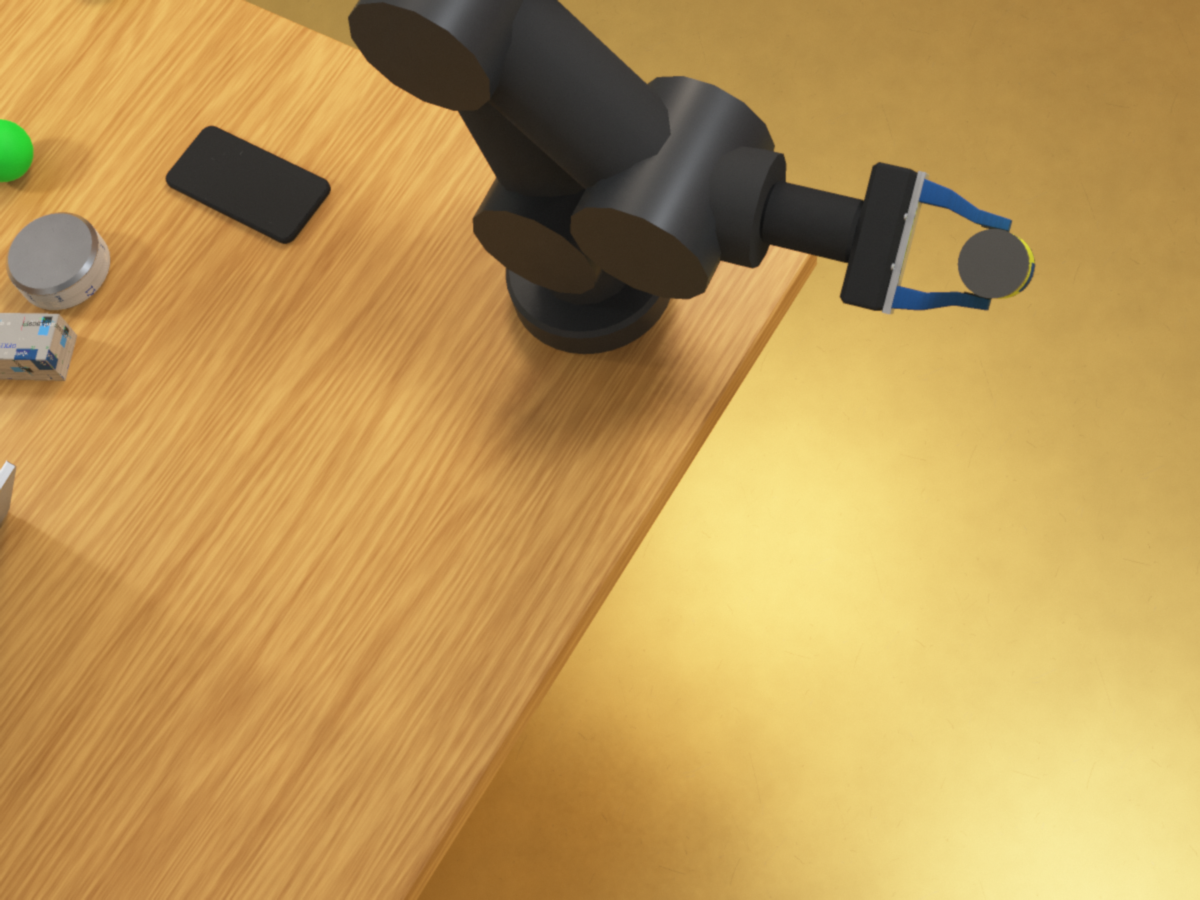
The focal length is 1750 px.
[request] Depth estimate for the bottle at <996, 264>, please. A rough figure will do. Tell me briefly.
[reply] Estimated at 1.1 m.
[request] quick check: point <25, 239> or point <554, 130> closer to cam? Tell me briefly.
[reply] Pretty sure it's point <554, 130>.
[request] Determine whether point <692, 323> is positioned farther from the camera than point <724, 71>.
[reply] No
[request] Work out how far point <724, 71> is from the can at <58, 261>. A rough figure will do. Tell me briefly.
[reply] Best guess: 1.2 m.
[request] Depth reading at the phone at <248, 184>? A rough figure will do. Tell me briefly.
[reply] Around 1.6 m.
[request] nearer the camera? point <628, 711> or the can at <58, 261>
Tell me briefly.
[reply] The can at <58, 261> is the nearer one.
[request] Could you tell me how far apart the phone at <248, 184> and the bottle at <996, 264> really are? A rough figure will do. Tell me briefly.
[reply] Around 0.7 m.
